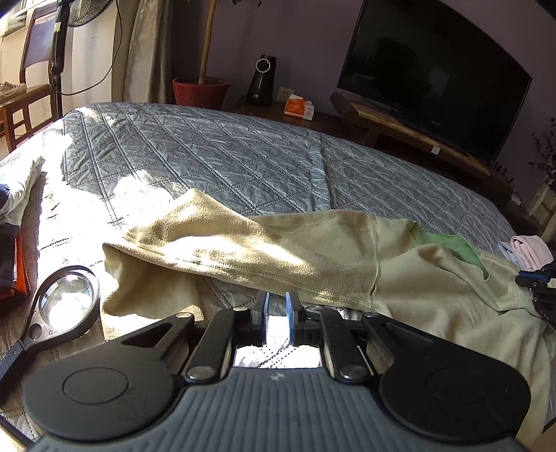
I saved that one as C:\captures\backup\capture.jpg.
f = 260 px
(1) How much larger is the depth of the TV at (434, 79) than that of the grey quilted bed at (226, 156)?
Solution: 49.1 cm
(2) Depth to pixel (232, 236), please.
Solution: 23.3 cm
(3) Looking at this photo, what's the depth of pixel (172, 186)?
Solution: 30.7 cm
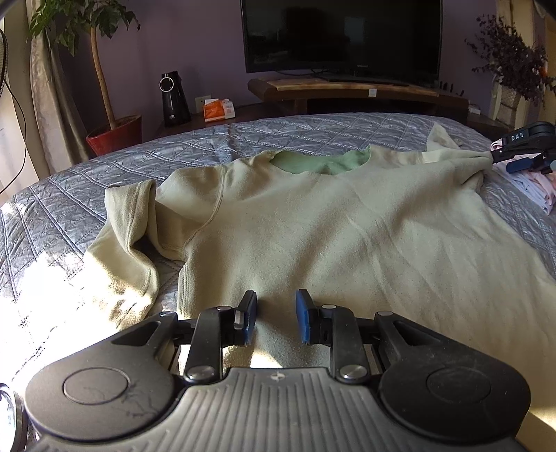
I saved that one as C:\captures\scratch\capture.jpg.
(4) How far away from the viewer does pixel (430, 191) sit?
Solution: 24.3 cm
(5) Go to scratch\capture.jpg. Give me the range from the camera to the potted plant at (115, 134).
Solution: 78.1 cm
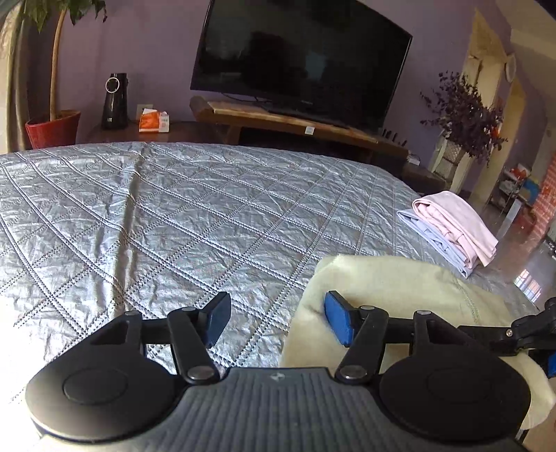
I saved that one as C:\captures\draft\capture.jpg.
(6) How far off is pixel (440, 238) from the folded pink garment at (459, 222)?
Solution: 4.2 cm
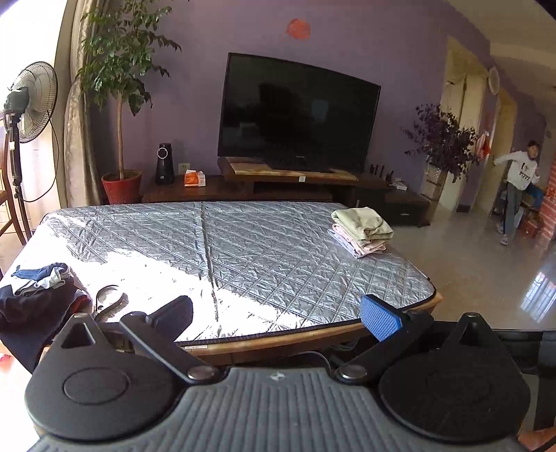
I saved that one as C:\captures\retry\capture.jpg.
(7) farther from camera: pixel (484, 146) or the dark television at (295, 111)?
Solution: Pixel (484, 146)
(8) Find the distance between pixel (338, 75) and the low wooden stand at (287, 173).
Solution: 74.4 cm
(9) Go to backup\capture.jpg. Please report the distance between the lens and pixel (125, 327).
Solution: 16.3 cm
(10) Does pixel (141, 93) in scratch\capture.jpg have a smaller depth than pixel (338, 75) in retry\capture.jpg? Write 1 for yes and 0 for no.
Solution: 1
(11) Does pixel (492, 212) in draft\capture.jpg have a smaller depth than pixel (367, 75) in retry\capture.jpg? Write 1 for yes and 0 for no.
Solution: 0
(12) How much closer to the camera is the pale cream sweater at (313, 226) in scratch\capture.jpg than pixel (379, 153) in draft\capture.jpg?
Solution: 103.1 cm
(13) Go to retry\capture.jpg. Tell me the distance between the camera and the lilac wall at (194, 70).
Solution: 137.1 cm
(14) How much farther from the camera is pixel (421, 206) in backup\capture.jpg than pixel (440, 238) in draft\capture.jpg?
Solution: 7.3 cm
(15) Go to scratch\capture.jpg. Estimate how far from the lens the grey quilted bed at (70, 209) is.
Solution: 29.9 cm
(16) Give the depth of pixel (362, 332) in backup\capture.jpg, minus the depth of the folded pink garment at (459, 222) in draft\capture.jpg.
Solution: -24.4 cm
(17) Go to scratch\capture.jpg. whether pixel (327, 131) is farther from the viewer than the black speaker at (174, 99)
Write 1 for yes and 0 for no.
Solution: 0
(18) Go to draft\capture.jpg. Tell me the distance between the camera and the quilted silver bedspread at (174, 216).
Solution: 27.5 cm
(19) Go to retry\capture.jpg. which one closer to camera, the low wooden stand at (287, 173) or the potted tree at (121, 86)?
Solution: The potted tree
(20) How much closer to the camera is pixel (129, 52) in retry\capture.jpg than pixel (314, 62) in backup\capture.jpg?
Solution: 29.2 cm
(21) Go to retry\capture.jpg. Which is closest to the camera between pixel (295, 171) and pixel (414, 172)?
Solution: Pixel (295, 171)
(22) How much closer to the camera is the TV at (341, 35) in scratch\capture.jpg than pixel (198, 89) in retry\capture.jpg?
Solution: 58.9 cm
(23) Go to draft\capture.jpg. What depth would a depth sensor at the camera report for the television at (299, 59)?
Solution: 94.9 cm
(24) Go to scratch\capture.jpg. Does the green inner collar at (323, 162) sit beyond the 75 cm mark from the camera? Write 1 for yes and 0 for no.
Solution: 0
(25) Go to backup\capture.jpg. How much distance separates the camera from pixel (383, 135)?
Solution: 101.4 cm
